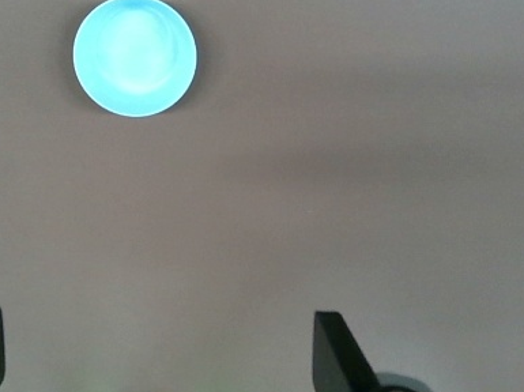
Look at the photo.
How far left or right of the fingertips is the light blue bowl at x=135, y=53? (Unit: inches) Around 2.0 in to the left.
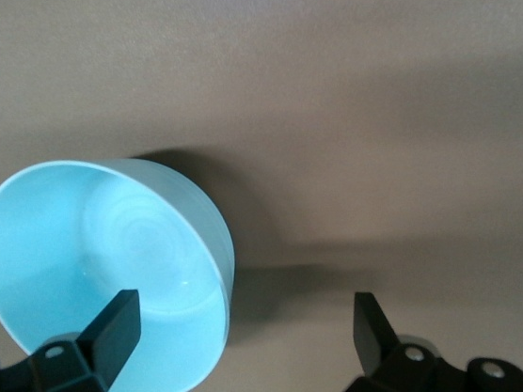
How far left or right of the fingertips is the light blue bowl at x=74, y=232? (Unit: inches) Around 3.9 in to the left.
